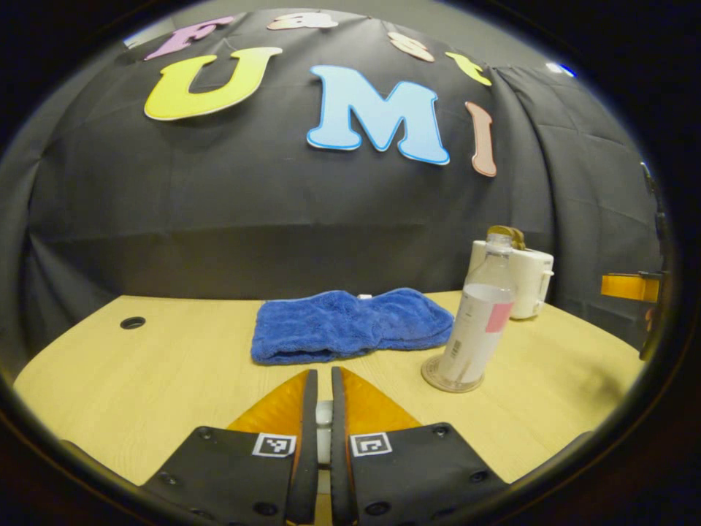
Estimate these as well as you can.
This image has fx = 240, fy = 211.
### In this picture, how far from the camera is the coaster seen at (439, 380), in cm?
26.1 centimetres

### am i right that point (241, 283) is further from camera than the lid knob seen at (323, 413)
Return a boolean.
True

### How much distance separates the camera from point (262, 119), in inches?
16.1 inches

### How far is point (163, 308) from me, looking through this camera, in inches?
15.8 inches

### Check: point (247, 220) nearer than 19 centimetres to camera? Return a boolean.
False

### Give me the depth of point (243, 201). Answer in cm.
44.0 centimetres

